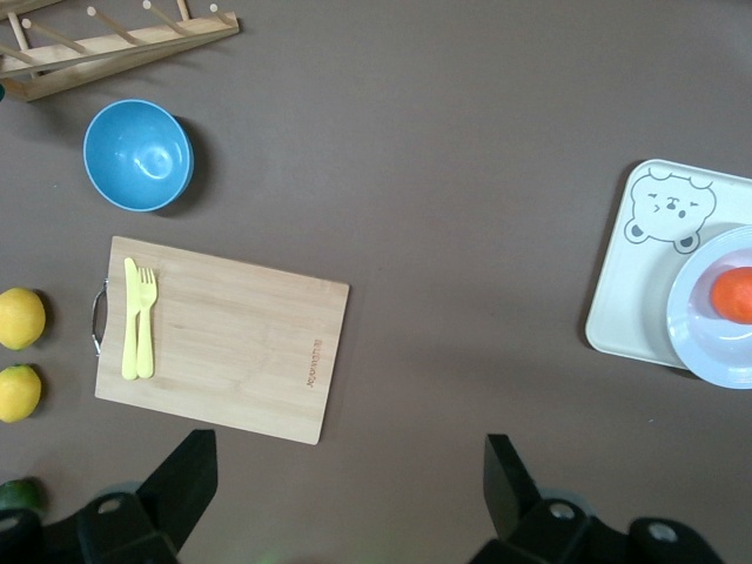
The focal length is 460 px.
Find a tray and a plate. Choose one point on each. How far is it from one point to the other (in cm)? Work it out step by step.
Tray: pixel (677, 206), depth: about 60.1 cm
Plate: pixel (713, 346), depth: about 62.7 cm
Difference in the image plane: about 20.1 cm
Depth difference = 62.7 - 60.1 = 2.6 cm
Straight-line distance = sqrt(difference in the image plane^2 + depth difference^2) = sqrt(20.1^2 + 2.6^2) = 20.3 cm
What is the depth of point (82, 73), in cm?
57.9
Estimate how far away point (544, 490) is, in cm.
66.4
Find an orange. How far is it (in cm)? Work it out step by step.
Position in the image: (732, 287)
Edges: (731, 269), (731, 320)
Span in the image = 320 - 269 = 51 px
Physical span: about 6.5 cm
Distance from the camera = focal length * physical span / span in the image = 460 * 6.5 / 51 = 58.6 cm
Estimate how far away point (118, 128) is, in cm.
57.0
